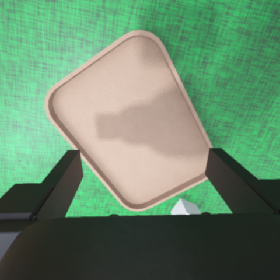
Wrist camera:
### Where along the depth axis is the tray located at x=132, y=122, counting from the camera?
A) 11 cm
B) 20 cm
B

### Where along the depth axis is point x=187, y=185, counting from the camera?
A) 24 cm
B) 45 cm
A

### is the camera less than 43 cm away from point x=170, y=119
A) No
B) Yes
B

